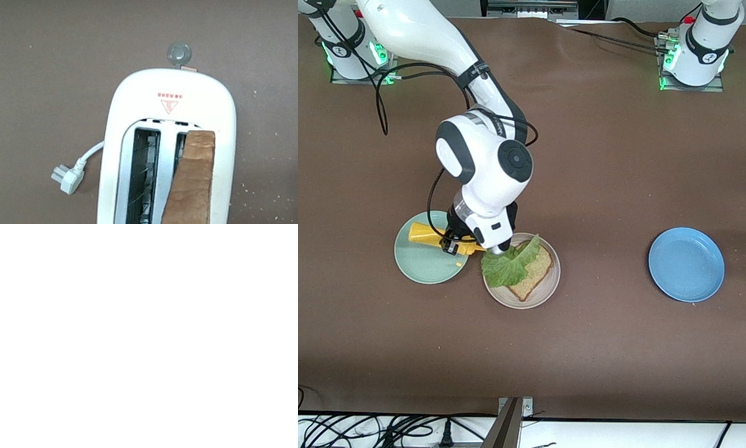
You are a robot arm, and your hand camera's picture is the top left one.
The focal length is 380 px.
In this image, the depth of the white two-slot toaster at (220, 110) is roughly 35.3 centimeters.
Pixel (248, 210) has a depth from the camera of 50.0 centimeters.
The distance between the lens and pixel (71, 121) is 54.6 centimeters.
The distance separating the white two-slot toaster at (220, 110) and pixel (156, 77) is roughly 6.9 centimeters.
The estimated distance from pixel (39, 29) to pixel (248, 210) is 38.5 centimeters.
